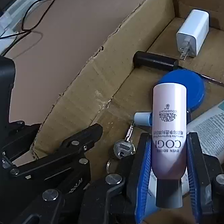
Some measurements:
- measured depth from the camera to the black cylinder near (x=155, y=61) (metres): 0.23
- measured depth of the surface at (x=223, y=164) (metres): 0.17
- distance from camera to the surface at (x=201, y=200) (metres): 0.07
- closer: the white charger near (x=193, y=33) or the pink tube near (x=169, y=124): pink tube
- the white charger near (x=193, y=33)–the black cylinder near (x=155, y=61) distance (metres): 0.05
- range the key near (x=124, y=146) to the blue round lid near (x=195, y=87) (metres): 0.09
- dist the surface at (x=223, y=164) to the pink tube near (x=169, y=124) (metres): 0.10
